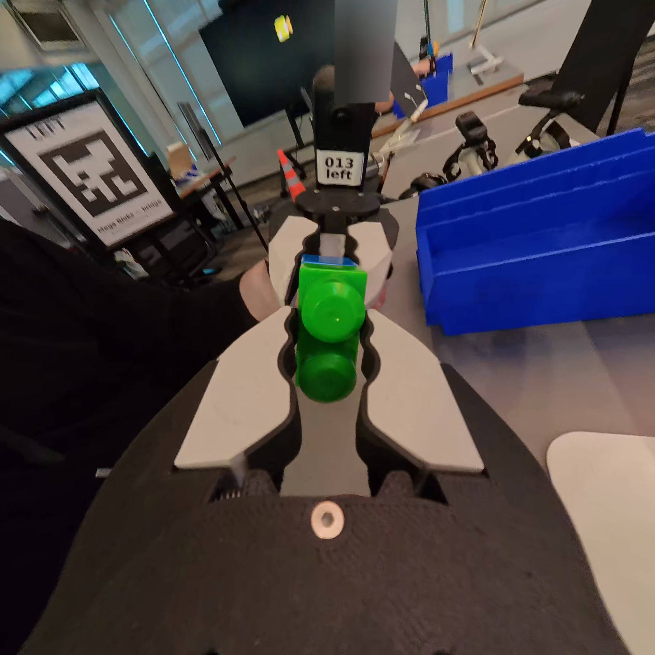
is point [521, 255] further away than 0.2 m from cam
Yes
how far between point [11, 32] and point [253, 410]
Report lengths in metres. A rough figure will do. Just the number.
6.40
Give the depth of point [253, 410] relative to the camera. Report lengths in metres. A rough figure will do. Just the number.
0.08
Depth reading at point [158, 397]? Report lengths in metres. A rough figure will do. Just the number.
0.38
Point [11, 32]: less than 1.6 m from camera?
No
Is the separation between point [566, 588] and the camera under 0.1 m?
Yes
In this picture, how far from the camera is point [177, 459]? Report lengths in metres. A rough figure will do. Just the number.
0.06
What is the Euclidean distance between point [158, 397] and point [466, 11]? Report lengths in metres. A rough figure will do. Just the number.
5.30
